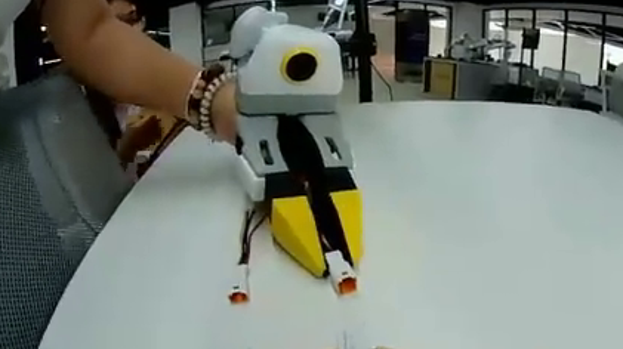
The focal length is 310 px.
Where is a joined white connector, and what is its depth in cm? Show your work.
Location: (344, 277)
Opposite edges: (334, 251), (348, 294)
Apparent span = sqrt((348 - 334)**2 + (294 - 251)**2) = 45 px
Actual span ~ 2.5 cm
Depth = focal length * actual span / apparent span = 310 * 2.5 / 45 = 17.2 cm
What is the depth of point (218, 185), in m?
0.290
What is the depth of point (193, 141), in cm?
45.3
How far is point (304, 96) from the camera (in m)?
0.219
